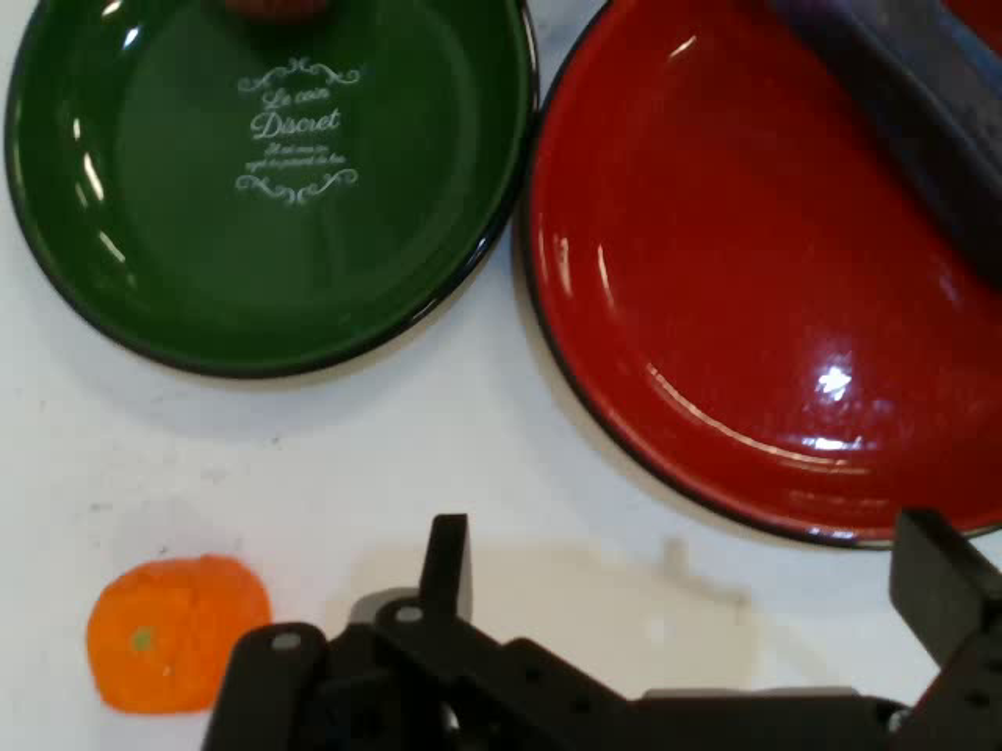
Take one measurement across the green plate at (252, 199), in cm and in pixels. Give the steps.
Physical span: about 22.3 cm
Opposite edges: (11, 188), (514, 188)
Apparent span = 514 - 11 = 503 px
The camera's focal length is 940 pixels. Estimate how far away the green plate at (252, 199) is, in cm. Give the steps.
Distance from the camera = focal length * physical span / apparent span = 940 * 22.3 / 503 = 41.7 cm
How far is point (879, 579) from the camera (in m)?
0.356
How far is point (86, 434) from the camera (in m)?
0.411
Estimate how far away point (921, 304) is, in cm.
36.7
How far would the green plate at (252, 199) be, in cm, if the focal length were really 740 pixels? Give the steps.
Distance from the camera = focal length * physical span / apparent span = 740 * 22.3 / 503 = 32.8 cm
